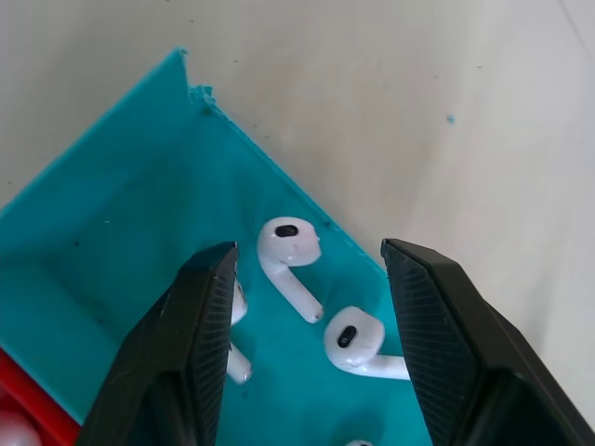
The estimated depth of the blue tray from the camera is 110 millimetres.
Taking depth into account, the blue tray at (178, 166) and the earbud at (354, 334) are 71 millimetres apart.
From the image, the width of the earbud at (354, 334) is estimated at 16 millimetres.
